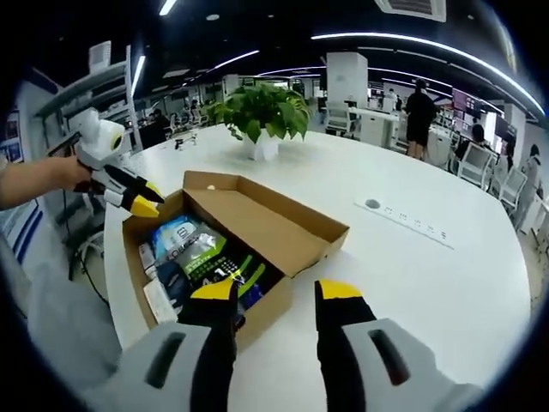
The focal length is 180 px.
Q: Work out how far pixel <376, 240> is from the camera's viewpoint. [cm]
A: The camera is 31.2 centimeters from pixel <376, 240>.
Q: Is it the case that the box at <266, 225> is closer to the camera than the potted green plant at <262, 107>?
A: yes
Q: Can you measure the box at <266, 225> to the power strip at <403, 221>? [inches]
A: It comes to 12.6 inches.
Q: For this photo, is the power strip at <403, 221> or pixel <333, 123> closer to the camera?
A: Looks like the power strip at <403, 221>.
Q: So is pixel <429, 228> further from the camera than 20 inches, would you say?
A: no
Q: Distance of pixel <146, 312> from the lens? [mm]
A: Roughly 137 millimeters.
